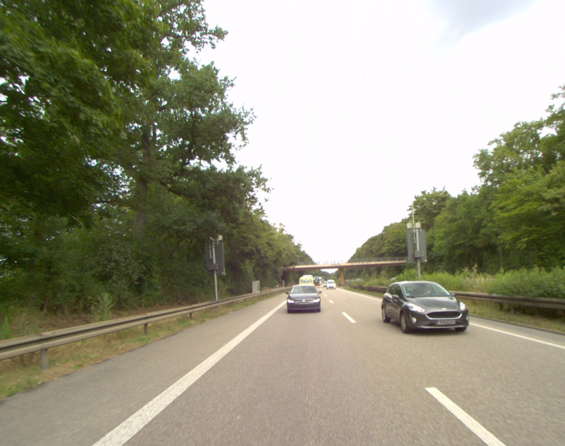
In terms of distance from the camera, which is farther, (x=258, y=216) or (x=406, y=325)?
(x=258, y=216)

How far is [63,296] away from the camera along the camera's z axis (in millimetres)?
11864

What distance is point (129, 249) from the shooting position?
17082 mm

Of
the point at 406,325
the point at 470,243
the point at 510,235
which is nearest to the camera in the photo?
the point at 406,325

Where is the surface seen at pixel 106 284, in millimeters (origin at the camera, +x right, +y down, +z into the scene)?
(-7900, 2827, 15388)

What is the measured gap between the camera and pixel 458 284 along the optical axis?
610 inches

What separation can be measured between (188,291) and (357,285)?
33.5 m

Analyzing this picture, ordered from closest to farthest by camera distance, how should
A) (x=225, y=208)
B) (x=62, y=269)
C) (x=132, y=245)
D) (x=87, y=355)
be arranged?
(x=87, y=355), (x=62, y=269), (x=132, y=245), (x=225, y=208)

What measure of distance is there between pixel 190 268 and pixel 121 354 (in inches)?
683

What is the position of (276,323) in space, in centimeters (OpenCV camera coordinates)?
(-22, 414, 1322)

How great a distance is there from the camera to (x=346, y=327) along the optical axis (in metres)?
11.0

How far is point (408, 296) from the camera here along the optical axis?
10.8m

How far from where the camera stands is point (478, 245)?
45.9 metres

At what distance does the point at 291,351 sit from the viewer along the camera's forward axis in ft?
25.0

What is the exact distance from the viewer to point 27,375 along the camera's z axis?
6198 millimetres

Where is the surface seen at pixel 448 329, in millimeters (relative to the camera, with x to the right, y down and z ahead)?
(5200, 3269, 9600)

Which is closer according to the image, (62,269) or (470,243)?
(62,269)

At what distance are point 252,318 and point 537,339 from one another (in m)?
11.5

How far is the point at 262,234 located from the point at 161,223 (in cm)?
1950

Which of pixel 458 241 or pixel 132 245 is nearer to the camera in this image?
pixel 132 245

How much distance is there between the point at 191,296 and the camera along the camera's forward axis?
23294 mm

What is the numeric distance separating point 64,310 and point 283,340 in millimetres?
8095

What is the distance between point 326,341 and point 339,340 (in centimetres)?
36
